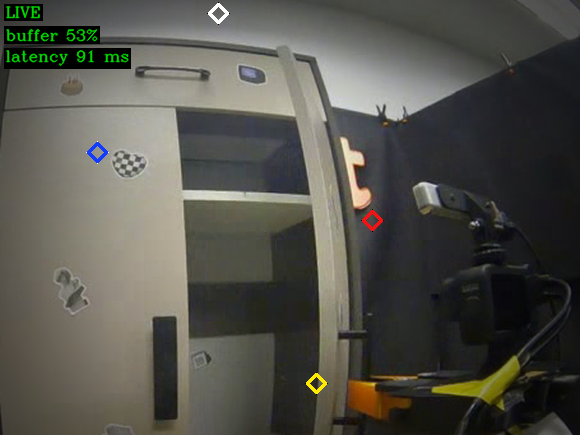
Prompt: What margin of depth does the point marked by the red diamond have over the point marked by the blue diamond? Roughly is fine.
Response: 71 centimetres.

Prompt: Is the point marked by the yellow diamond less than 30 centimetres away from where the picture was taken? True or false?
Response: False.

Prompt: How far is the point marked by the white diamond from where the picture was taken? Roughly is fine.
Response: 165 centimetres.

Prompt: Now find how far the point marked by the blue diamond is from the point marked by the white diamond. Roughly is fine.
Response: 150 centimetres.

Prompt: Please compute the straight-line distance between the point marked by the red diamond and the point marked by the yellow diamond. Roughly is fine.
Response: 65 centimetres.

